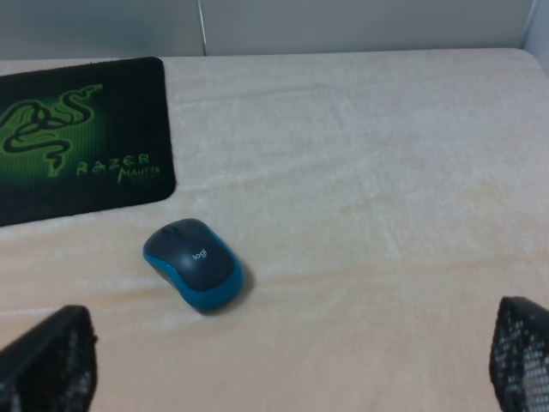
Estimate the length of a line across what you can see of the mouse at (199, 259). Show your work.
Physical span ≈ 5.2 cm
Edge pixels: (172, 286), (220, 239)
Span in the image = sqrt((220 - 172)^2 + (286 - 239)^2) = 67 px
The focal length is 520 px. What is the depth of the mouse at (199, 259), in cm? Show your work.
Distance from the camera = focal length * physical span / span in the image = 520 * 5.2 / 67 = 40.4 cm
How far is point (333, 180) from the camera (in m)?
0.499
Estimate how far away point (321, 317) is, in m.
0.398
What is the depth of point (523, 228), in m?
0.452
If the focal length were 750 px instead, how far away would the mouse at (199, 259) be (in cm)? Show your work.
Distance from the camera = focal length * physical span / span in the image = 750 * 5.2 / 67 = 58.2 cm
